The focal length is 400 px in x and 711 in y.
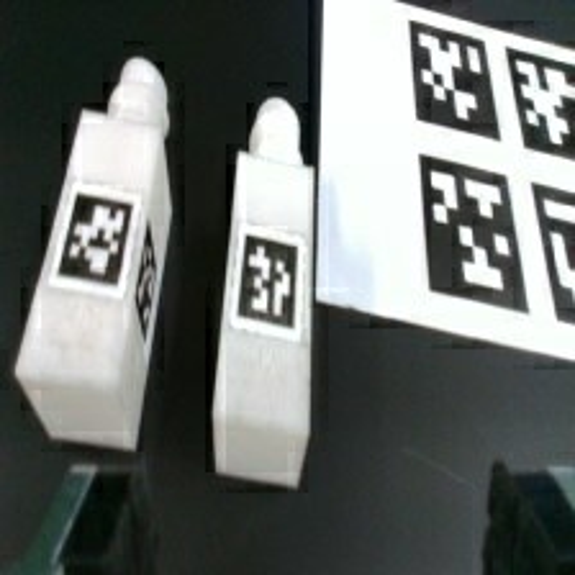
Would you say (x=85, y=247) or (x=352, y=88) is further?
(x=352, y=88)

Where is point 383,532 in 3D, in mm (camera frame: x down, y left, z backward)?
(52, -34, -151)

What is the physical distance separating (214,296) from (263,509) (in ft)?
0.179

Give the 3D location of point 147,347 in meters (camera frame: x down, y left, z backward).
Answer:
(0.014, 0.056, -0.157)

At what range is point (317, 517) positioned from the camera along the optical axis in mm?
150

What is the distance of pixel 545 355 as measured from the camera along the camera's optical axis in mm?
185

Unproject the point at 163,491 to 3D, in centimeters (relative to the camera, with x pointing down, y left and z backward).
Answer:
(4.2, 4.6, -14.6)

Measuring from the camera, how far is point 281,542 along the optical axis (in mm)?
146

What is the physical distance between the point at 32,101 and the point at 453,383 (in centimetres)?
20.7

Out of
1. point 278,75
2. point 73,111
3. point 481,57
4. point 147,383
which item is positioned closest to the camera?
point 147,383

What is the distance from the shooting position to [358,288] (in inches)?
7.21

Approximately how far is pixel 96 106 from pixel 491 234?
198 mm

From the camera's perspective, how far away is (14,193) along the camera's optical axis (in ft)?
0.578

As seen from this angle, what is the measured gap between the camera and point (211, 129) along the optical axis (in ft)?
0.662

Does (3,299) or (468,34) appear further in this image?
(468,34)

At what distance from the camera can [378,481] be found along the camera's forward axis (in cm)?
15.7

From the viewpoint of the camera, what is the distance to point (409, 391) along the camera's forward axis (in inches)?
6.72

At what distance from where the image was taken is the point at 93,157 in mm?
150

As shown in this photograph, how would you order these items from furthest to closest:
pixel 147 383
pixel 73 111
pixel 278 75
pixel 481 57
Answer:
pixel 481 57, pixel 278 75, pixel 73 111, pixel 147 383

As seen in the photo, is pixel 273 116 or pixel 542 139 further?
pixel 542 139

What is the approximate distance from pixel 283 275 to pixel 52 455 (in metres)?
0.090

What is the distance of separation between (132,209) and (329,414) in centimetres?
8.7

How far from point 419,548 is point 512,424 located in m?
0.054
